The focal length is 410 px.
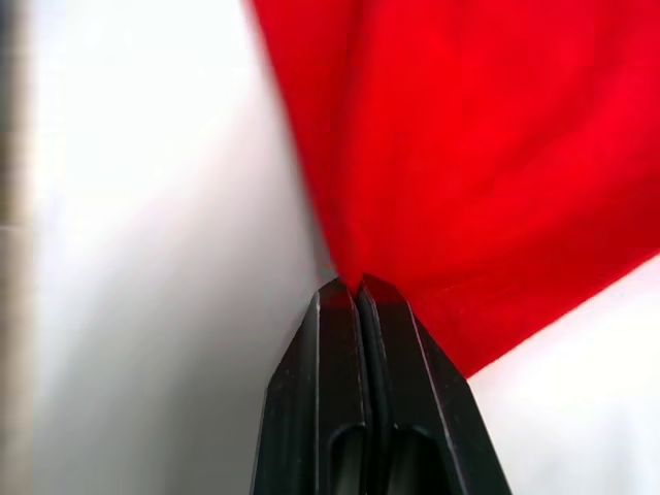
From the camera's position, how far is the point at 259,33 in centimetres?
13.2

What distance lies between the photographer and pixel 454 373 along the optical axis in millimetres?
65

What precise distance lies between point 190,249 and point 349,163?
0.156ft

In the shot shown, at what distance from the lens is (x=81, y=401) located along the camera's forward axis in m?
0.09

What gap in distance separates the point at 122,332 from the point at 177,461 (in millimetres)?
34

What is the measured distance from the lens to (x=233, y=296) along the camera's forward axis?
10.1 centimetres

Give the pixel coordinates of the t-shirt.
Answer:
(485, 135)

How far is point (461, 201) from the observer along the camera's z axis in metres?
0.10

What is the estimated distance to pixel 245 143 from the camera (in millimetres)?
121

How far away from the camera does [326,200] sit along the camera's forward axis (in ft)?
0.33

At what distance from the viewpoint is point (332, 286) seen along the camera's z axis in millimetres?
89

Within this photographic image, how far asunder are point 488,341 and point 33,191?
0.13 m

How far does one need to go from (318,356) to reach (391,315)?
0.62 inches

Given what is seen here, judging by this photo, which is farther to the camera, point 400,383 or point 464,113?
point 464,113

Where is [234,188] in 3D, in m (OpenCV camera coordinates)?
(-0.027, -0.016, 0.115)

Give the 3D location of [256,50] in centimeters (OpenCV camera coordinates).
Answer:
(-2.4, -6.3, 13.0)
